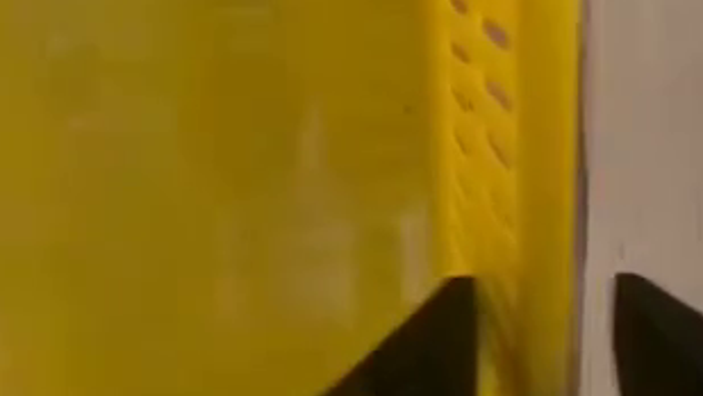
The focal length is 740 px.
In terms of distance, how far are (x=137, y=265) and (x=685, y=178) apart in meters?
0.107

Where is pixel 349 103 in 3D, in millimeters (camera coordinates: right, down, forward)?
(0, -17, 136)

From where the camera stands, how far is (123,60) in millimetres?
139

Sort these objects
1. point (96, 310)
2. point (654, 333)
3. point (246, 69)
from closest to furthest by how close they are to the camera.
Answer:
1. point (654, 333)
2. point (246, 69)
3. point (96, 310)

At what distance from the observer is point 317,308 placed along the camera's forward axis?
0.151 metres

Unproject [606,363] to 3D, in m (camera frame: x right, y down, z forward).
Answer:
(0.053, 0.034, 0.146)

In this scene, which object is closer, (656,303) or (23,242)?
(656,303)

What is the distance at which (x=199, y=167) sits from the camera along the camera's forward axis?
0.474 feet

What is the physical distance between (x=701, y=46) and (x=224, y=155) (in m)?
0.089

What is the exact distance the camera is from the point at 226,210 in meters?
0.147

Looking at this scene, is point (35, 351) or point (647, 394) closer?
point (647, 394)

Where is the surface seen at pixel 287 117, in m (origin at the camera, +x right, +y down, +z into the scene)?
(-0.011, -0.015, 0.139)

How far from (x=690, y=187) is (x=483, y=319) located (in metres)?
0.057

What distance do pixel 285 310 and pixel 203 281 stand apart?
17 millimetres

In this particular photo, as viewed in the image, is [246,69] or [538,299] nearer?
[538,299]

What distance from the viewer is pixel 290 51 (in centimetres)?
13.5

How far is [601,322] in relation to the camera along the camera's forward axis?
143 millimetres

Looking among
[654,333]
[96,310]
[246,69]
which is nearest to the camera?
[654,333]

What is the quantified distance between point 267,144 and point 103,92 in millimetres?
30

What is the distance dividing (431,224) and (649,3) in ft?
0.186

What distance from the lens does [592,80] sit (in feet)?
0.406

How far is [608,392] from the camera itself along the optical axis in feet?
0.489

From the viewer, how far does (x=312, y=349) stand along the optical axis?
0.509 feet
